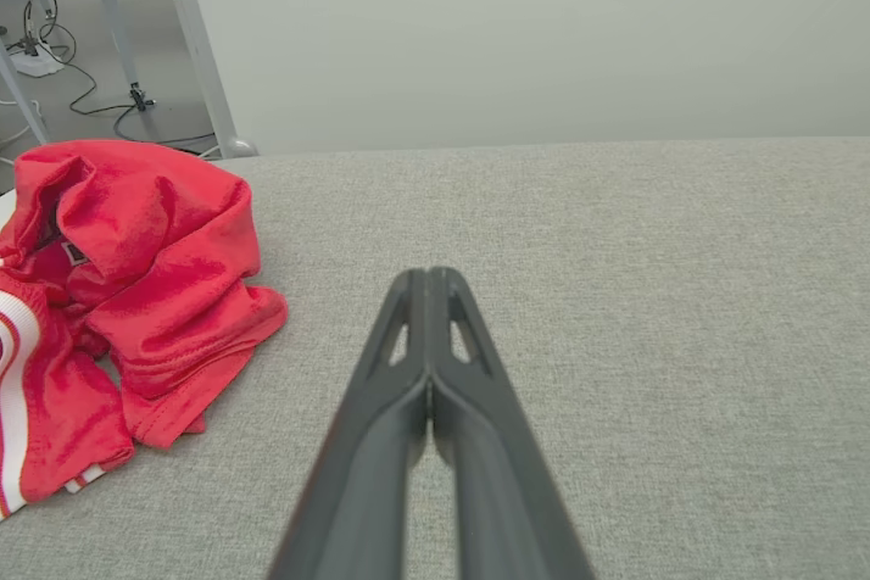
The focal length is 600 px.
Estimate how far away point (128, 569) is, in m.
0.211
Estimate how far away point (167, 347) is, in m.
0.247
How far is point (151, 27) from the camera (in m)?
1.814
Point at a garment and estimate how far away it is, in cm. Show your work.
Pixel: (128, 252)
Endpoints: (17, 508), (192, 156)
Size in pixels = √((192 − 17)² + (508 − 156)²) = 393 px
True size ≈ 17.3 cm
Distance = focal length × true size / size in pixels = 600 × 17.3 / 393 = 26.4 cm
